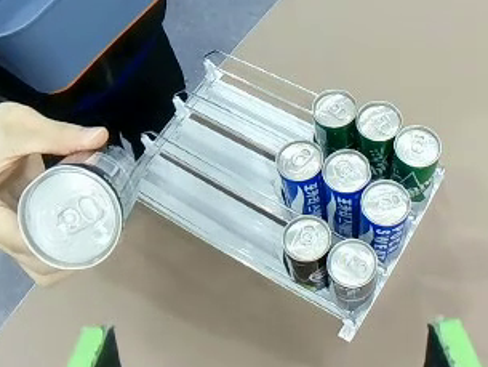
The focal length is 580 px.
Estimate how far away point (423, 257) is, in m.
0.69
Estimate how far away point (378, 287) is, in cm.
66.9
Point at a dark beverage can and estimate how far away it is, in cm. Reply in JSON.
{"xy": [333, 109], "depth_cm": 64.5}
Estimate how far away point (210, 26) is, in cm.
215.4
